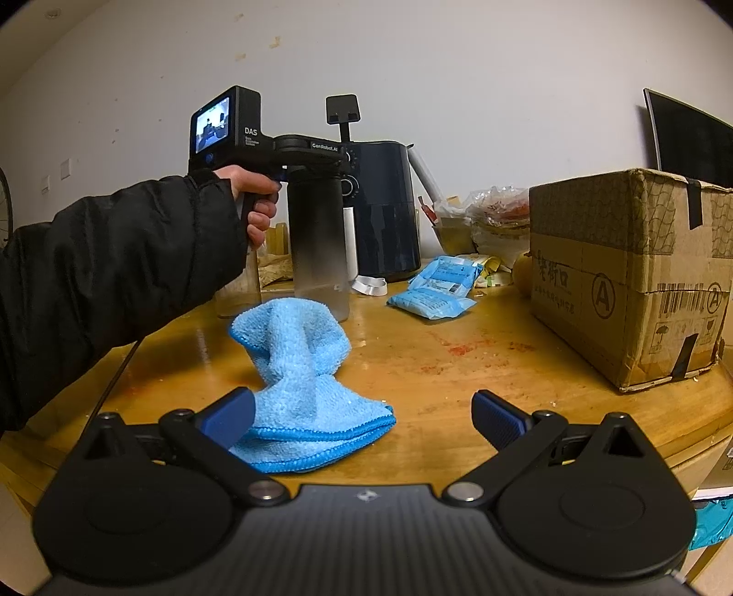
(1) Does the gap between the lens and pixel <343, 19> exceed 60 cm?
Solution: yes
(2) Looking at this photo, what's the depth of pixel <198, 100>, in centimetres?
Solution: 97.6
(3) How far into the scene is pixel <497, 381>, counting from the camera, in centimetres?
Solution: 26.1
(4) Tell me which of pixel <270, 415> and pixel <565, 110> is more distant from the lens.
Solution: pixel <565, 110>
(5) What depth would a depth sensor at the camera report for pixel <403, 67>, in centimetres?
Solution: 90.6
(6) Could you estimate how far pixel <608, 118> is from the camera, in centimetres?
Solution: 86.1
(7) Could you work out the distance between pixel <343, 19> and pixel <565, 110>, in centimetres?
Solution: 83.5
